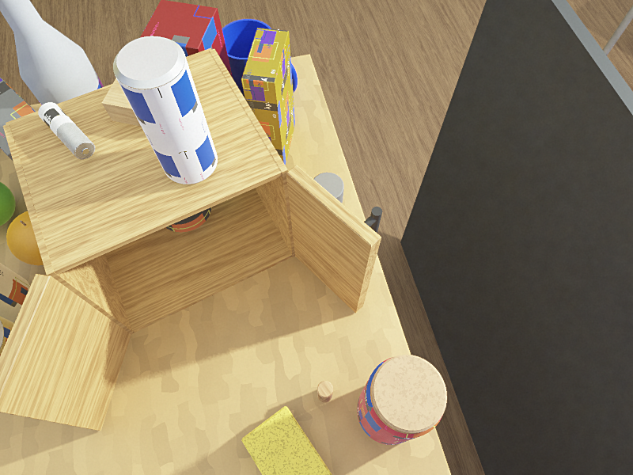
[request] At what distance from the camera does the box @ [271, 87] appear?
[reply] 55.6 centimeters
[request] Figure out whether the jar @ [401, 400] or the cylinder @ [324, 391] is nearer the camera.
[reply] the jar
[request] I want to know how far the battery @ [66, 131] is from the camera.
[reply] 45.9 centimeters
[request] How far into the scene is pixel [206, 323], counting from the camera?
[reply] 60.2 centimeters
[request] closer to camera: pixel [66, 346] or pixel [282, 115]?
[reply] pixel [66, 346]
